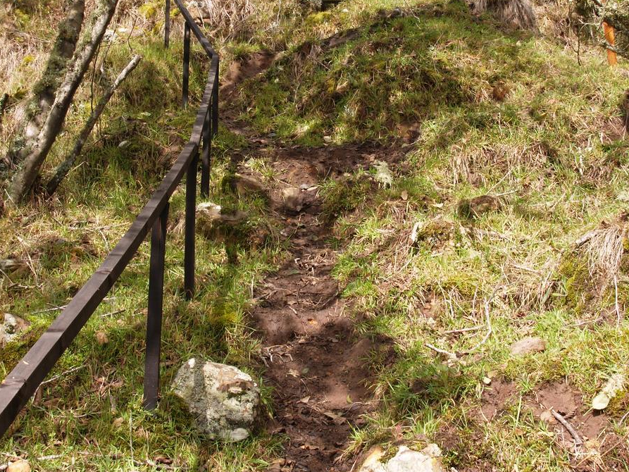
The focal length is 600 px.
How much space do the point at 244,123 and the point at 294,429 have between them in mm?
4664

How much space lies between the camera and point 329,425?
305cm

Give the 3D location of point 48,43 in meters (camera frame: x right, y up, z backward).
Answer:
(-3.47, 2.52, -7.83)

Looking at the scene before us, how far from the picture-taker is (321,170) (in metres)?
5.80

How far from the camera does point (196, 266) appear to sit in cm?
419

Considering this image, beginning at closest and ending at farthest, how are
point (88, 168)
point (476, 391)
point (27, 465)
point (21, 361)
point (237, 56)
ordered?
point (21, 361) → point (27, 465) → point (476, 391) → point (88, 168) → point (237, 56)

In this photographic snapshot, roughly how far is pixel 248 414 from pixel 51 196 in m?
3.05

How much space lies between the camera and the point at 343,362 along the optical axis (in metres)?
3.54

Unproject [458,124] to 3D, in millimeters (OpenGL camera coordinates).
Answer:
(1398, 1087, -5826)

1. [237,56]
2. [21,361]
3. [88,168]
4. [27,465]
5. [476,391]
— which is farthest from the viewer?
[237,56]

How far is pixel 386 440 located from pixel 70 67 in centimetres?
379

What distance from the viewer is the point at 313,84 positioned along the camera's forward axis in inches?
287

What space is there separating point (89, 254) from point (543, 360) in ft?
10.1

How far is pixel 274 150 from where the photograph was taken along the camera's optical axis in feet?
20.6

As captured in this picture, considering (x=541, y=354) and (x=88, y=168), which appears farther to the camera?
(x=88, y=168)

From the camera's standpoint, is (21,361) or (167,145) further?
(167,145)

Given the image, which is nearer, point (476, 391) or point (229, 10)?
point (476, 391)

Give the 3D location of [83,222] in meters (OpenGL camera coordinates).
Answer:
(-1.82, 0.11, -4.76)

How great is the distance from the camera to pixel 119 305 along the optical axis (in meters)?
3.65

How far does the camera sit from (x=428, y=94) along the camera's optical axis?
21.2 feet

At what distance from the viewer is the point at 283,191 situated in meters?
5.51

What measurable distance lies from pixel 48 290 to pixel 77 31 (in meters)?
2.23

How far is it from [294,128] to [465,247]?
3120mm
